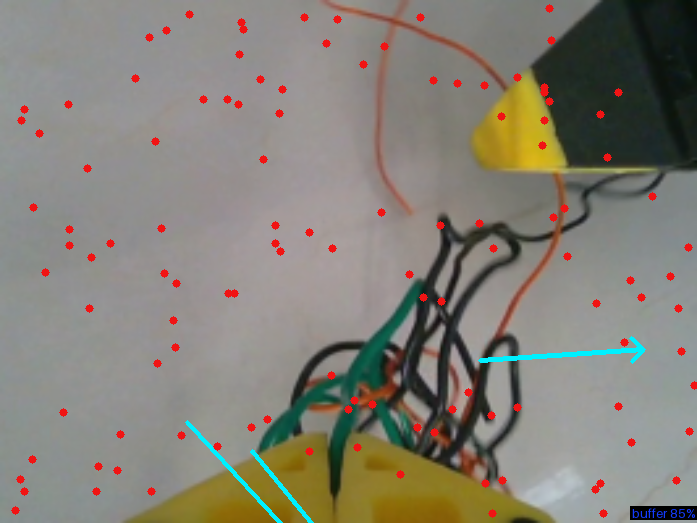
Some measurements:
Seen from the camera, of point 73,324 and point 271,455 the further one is point 73,324.
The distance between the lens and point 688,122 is 17.1 centimetres.
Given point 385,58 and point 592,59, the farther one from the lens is point 385,58.
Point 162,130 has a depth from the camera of 23.3 centimetres.
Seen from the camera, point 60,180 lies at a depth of 21.8 centimetres.
